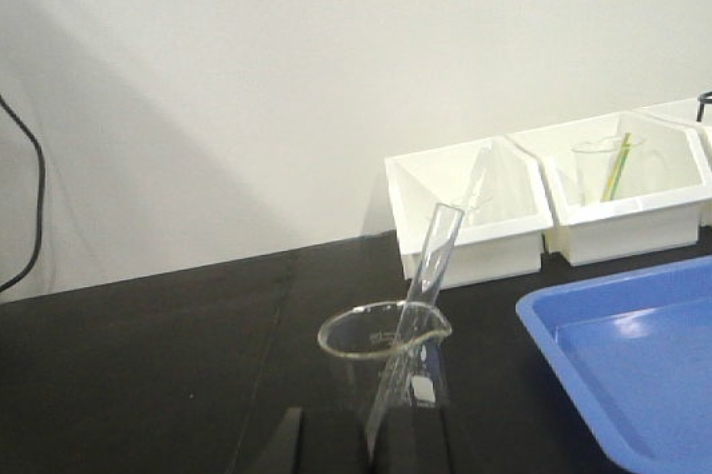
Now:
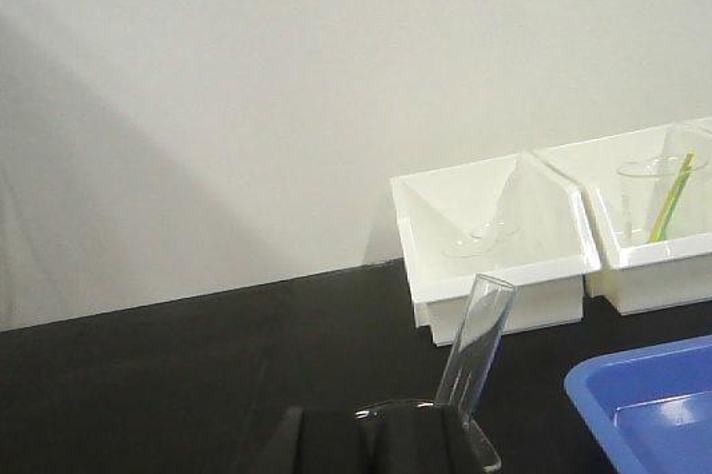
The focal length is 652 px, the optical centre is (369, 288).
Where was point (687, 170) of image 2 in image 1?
[626, 146]
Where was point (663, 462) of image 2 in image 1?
[586, 360]
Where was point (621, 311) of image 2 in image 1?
[572, 263]
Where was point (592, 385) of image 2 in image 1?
[538, 308]
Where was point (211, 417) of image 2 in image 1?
[237, 347]
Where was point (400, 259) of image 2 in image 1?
[392, 230]
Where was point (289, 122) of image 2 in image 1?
[297, 110]
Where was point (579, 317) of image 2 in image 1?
[537, 268]
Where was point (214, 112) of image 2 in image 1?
[232, 102]
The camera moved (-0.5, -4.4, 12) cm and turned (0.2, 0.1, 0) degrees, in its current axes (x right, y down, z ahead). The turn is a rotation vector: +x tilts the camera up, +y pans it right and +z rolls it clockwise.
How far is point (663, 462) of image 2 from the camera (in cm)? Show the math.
Match in image 1: (586, 360)
Lens distortion: small
Corrected for the turn = (586, 360) rotated by (-0.2, -0.1, 0) degrees = (585, 362)
Parallax in y = 362 - 462 = -100 px
Pixels from centre = 362 - 288 = 74 px
Depth = (focal length · move down - pixels from centre · move ahead) / parallax = (652 · (-4.4) - 74 · 12) / (-100) = (-2868.8 - 888) / (-100) = -3756.8 / (-100) = 37.6 cm
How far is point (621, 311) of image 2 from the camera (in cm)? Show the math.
Match in image 1: (572, 263)
Lens distortion: small
Corrected for the turn = (572, 263) rotated by (-0.2, -0.1, 0) degrees = (571, 265)
Parallax in x = 571 - 621 = -50 px
Pixels from centre = 571 - 369 = 202 px
Depth = (focal length · move right - pixels from centre · move ahead) / parallax = (652 · (-0.5) - 202 · 12) / (-50) = (-326 - 2424) / (-50) = -2750 / (-50) = 55.0 cm
